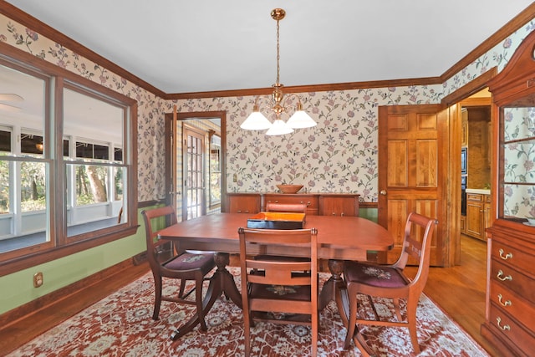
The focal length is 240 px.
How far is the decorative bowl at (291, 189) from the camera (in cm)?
329.7
